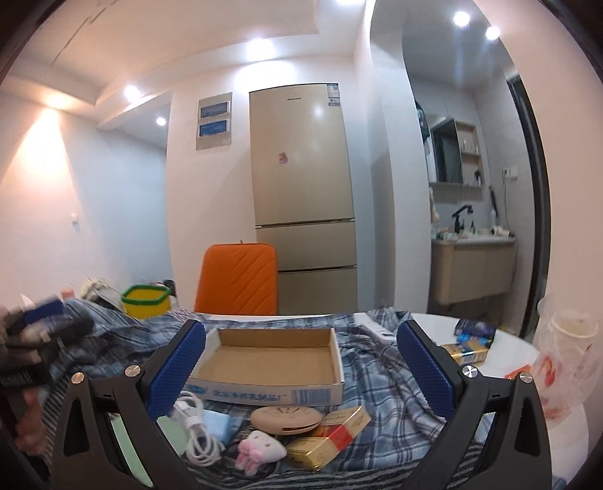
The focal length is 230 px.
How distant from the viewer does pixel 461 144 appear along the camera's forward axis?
147.6 centimetres

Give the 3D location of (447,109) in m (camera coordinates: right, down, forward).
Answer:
(1.328, -1.314, 1.479)

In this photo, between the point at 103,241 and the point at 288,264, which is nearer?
the point at 288,264

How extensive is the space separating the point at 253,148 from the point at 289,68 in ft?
3.581

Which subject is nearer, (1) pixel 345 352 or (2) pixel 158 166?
(1) pixel 345 352

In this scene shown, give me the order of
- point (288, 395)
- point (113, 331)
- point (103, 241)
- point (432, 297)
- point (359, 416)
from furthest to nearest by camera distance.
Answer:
point (103, 241)
point (432, 297)
point (113, 331)
point (288, 395)
point (359, 416)

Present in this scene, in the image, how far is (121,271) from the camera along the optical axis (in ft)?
7.668

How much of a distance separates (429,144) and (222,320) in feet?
6.246

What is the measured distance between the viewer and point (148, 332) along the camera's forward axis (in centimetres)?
37.4

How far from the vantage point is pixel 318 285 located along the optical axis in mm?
1231

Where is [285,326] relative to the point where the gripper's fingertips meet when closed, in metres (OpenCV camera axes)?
(-0.039, 0.136, 0.408)

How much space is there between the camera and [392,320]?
49.1 centimetres

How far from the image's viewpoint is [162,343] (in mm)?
374

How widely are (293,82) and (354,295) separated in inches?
67.57

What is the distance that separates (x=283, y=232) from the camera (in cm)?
120.3

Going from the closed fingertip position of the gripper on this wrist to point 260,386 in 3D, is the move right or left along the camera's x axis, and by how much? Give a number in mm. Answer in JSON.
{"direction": "left", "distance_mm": 52}

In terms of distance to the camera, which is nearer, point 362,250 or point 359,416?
point 359,416

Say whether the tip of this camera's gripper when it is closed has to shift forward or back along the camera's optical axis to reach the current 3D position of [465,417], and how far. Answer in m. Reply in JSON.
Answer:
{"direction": "back", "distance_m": 0.090}

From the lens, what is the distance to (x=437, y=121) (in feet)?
4.887

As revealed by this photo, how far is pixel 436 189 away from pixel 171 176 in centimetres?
223.2

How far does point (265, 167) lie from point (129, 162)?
8.517 ft

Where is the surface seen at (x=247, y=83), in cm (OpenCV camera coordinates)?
(-45.7, -146.3, 154.4)

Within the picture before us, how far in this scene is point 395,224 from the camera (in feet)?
4.068

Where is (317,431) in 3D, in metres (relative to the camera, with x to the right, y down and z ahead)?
(0.017, 0.186, 0.192)

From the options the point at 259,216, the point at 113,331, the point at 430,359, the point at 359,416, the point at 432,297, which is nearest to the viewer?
the point at 430,359

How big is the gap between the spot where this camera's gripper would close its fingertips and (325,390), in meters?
0.189

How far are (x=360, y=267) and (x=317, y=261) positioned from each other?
2.134ft
